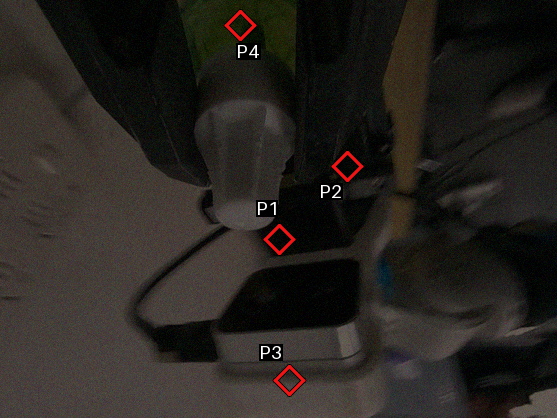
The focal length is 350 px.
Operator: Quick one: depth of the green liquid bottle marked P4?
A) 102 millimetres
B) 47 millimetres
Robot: A
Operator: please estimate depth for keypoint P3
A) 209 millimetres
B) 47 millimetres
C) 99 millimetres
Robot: C
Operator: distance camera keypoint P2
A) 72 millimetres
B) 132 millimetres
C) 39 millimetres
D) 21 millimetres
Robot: B
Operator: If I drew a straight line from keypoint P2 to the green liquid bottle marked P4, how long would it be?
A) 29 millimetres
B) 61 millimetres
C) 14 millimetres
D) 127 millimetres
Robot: B
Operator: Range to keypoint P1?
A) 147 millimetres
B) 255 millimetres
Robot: A
